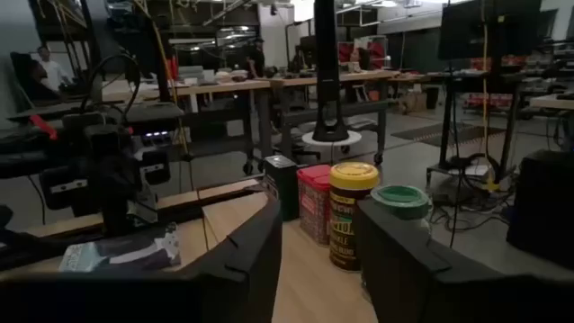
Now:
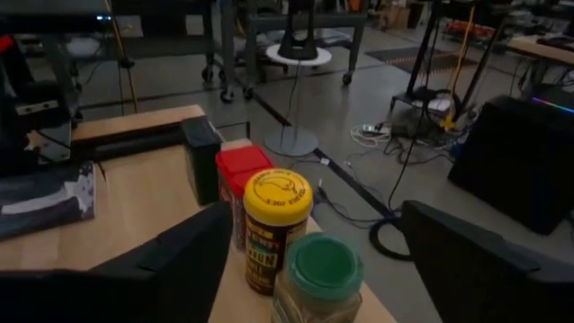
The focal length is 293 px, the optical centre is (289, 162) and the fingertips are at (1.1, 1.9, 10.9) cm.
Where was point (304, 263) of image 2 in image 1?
[383, 195]
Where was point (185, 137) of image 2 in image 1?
[271, 165]
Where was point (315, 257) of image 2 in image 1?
[391, 191]
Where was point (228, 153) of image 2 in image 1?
[307, 168]
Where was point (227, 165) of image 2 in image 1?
[307, 174]
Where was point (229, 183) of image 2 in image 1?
[311, 185]
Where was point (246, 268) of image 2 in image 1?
[331, 250]
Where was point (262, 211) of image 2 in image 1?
[345, 180]
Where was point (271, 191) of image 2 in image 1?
[349, 169]
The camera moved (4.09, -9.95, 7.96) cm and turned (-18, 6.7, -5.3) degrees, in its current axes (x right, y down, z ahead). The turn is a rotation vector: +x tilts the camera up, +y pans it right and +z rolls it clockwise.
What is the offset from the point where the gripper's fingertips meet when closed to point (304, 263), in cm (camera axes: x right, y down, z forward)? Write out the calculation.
Same point in image 1: (383, 195)
Lens distortion: small
Without the rotation = (383, 195) rotated by (18, -6.7, 5.3) degrees = (348, 109)
Disparity in y = 109 − 263 = -154 px
Pixels from centre = 109 − 162 = -53 px
Depth = (focal length × move down − pixels from centre × move ahead) / disparity = (293 × (-9.95) − (-53) × 7.96) / (-154) = (-2915.35 − (-421.88)) / (-154) = -2493.47 / (-154) = 16.2 cm
Right of the camera = (x − centre x) × depth / focal length = (304 − 289) × 16.2 / 293 = 0.8 cm
Down from the camera = (y − centre y) × depth / focal length = (263 − 162) × 16.2 / 293 = 5.6 cm
Offset = (right, down, depth) − fingertips = (0.8, 5.6, 16.2) − (1.1, 1.9, 10.9) = (-0.3, 3.7, 5.3) cm
Between the fingers? no
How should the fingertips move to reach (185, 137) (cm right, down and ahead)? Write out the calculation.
Same point in image 1: (271, 165)
Lens distortion: small
Without the rotation = (271, 165) rotated by (18, -6.7, 5.3) degrees = (238, 66)
Disparity in y = 66 − 137 = -71 px
Pixels from centre = 66 − 162 = -96 px
Depth = (focal length × move down − pixels from centre × move ahead) / disparity = (293 × (-9.95) − (-96) × 7.96) / (-71) = (-2915.35 − (-764.16)) / (-71) = -2151.19 / (-71) = 30.3 cm
Right of the camera ≈ -10.9 cm
Down from the camera ≈ -2.7 cm
Offset = (right, down, depth) − fingertips = (-10.9, -2.7, 30.3) − (1.1, 1.9, 10.9) = (-12.0, -4.6, 19.4) cm
Between the fingers? no
